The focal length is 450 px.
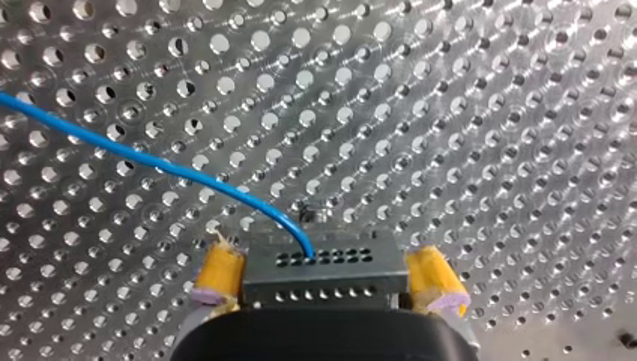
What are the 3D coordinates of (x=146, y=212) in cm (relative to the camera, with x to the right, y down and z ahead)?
(-9.9, 1.1, 25.7)

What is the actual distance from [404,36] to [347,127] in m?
0.053

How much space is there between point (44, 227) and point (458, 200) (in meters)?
0.238

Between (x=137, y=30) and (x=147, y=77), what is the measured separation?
2.2 cm

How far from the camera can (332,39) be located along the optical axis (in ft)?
0.735

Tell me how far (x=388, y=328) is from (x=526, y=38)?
0.663 ft

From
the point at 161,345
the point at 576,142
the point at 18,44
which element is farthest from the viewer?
the point at 161,345

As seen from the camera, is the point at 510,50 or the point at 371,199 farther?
the point at 371,199

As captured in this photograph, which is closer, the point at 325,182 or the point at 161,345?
the point at 325,182

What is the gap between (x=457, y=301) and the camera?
0.112 metres

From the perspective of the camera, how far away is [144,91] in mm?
230

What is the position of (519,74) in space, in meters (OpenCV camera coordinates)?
(0.103, -0.062, 0.237)

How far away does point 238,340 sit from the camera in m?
0.082

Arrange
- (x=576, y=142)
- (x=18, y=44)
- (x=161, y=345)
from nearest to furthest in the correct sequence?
1. (x=18, y=44)
2. (x=576, y=142)
3. (x=161, y=345)

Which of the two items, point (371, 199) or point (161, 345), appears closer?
point (371, 199)

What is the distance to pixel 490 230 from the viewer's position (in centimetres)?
27.5

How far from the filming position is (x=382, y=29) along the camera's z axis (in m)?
0.223

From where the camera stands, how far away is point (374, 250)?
12.1 centimetres

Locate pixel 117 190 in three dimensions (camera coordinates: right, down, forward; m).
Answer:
(-0.112, -0.002, 0.250)

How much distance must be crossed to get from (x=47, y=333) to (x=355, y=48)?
0.841ft

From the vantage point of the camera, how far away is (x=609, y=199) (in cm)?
27.0

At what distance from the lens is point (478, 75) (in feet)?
0.772

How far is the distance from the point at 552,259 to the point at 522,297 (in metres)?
0.032
